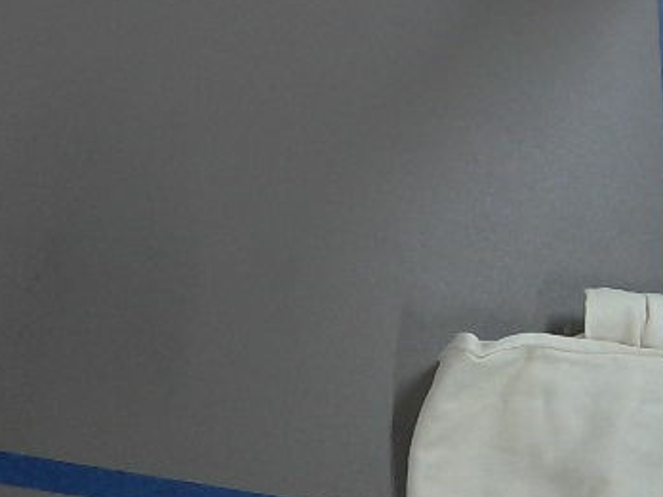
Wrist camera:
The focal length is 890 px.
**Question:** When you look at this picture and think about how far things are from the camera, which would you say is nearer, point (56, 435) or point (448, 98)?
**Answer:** point (56, 435)

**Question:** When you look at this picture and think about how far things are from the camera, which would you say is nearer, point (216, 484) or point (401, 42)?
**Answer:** point (216, 484)

